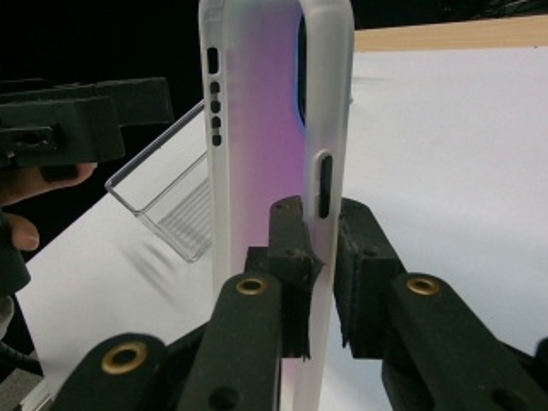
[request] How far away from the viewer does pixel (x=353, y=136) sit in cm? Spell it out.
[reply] Thirty-six centimetres
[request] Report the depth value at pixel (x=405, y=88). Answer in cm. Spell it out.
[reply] Thirty-eight centimetres
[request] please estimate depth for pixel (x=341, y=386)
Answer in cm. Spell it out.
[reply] Twenty-one centimetres
